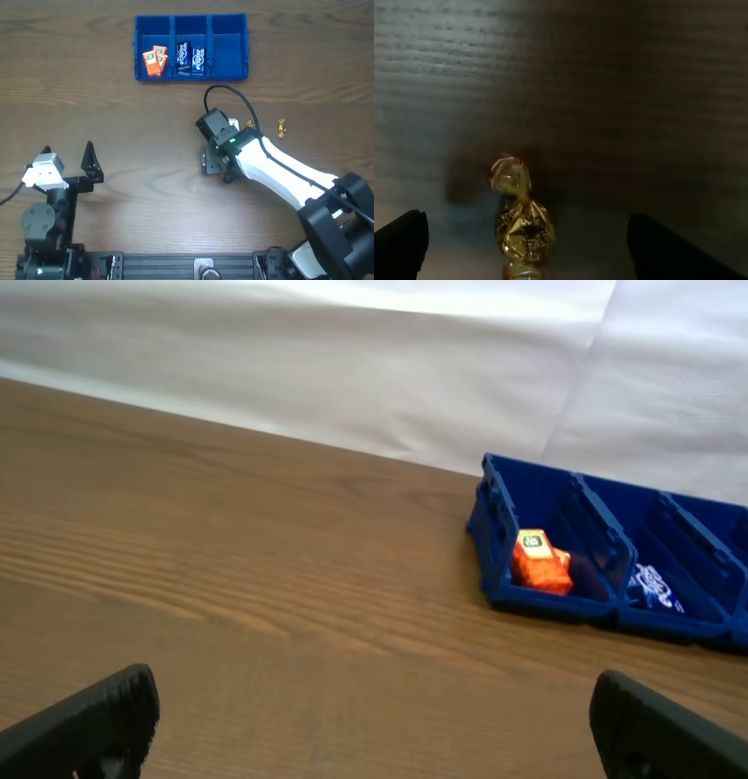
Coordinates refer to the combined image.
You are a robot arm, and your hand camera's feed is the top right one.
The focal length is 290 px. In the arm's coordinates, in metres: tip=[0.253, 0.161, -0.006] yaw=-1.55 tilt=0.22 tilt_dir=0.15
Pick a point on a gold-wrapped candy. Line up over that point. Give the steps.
Gold-wrapped candy: pixel (521, 221)
Spot straight below the gripper: (532, 207)
Gap right in the image ≈ -0.004 m
Gap up in the image ≈ -0.005 m
Image right, in the arm's axes = (cos(yaw), sin(yaw)) = (cos(-1.55), sin(-1.55)) = (0.021, -1.000)
Image up, in the arm's axes = (-sin(yaw), cos(yaw)) = (1.000, 0.021)
Move = gap right × image right + gap up × image up = -0.004 × (0.021, -1.000) + (-0.005) × (1.000, 0.021) = (-0.005, 0.004) m
Goal = tip + move = (0.253, 0.161) + (-0.005, 0.004) = (0.248, 0.165) m
Distance to move = √((-0.005)² + 0.004²) = 0.006 m
Already lined up (within 0.02 m)? 0.006 < 0.02, so yes
